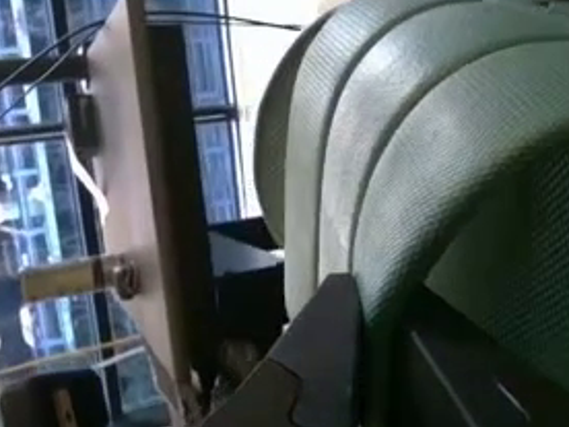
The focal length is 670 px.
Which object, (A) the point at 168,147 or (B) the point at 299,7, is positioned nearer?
(A) the point at 168,147

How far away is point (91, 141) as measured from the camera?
118.8 cm

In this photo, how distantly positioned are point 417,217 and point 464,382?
0.026 meters

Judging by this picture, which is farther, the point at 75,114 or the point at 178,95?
the point at 75,114

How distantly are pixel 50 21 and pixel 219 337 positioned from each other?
9.319 feet

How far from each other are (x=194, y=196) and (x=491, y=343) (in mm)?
724

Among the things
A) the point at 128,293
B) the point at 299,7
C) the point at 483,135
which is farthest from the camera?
the point at 299,7

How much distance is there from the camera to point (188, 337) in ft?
2.633

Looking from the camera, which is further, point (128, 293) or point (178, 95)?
point (128, 293)

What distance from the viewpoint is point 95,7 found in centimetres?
326.8

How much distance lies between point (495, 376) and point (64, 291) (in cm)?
103.1

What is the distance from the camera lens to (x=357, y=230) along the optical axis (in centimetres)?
10.5

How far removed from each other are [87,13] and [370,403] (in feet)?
11.336

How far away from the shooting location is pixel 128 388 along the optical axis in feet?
11.166

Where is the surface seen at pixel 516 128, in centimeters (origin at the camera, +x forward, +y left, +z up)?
(8.6, -3.0, 1.1)

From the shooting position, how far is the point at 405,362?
8.3 cm

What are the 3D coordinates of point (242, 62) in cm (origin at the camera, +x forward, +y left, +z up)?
(339.3, 21.2, 76.5)

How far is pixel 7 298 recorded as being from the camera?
3.183 m

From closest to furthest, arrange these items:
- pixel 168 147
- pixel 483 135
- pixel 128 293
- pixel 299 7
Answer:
pixel 483 135, pixel 168 147, pixel 128 293, pixel 299 7

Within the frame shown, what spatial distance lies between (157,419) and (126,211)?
2752 mm

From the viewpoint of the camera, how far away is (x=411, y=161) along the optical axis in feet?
0.317

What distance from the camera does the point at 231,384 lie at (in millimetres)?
822

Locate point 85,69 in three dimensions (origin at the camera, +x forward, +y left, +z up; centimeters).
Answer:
(120.1, 35.4, 25.8)
